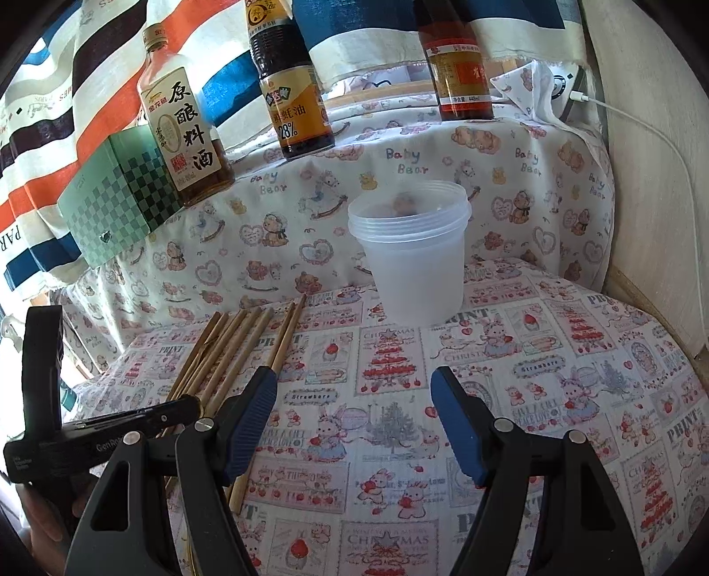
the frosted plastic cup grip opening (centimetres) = 7.6
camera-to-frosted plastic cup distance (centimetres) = 17.5
